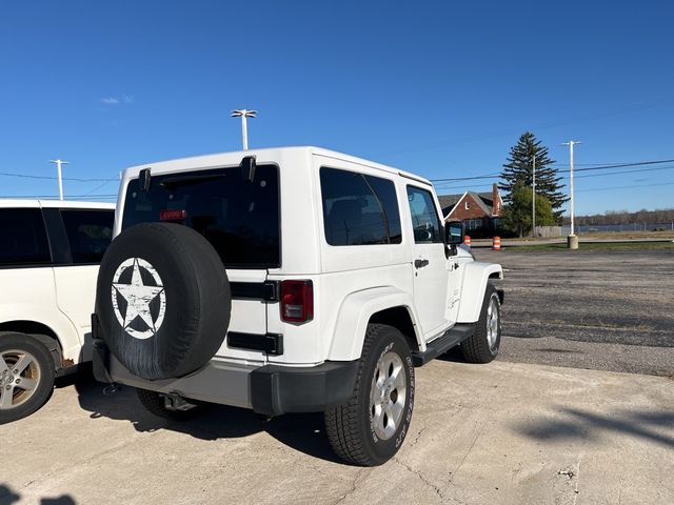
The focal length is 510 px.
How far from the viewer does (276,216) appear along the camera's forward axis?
10.1 ft

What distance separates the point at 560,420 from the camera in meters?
4.13

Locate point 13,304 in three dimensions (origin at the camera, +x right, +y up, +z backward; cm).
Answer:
(-277, -45, -432)

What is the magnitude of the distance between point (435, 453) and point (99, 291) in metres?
2.55

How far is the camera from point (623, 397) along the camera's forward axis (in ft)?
15.3

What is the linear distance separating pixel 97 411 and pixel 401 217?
3304mm

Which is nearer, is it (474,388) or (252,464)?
(252,464)

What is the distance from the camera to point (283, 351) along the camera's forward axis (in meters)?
2.98

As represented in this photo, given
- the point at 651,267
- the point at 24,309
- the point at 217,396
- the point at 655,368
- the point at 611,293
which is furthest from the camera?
the point at 651,267

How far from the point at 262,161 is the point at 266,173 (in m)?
0.08

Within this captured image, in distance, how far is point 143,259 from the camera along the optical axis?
300cm

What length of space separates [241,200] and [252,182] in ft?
0.45

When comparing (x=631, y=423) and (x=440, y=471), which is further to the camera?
(x=631, y=423)

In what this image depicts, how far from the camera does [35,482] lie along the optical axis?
3.31 meters

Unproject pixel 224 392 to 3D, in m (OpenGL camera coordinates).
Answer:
(-0.67, -0.84, -3.04)

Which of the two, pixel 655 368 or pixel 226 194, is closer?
pixel 226 194

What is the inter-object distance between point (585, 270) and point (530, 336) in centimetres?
1059

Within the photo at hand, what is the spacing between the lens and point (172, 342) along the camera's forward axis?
2.92 meters

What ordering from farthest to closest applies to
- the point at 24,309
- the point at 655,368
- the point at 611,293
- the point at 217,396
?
the point at 611,293, the point at 655,368, the point at 24,309, the point at 217,396

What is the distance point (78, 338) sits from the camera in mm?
4766

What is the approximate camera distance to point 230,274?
3176 millimetres

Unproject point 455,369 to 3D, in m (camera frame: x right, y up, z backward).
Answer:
(1.33, -1.32, -5.70)

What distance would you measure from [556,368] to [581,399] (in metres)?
1.06
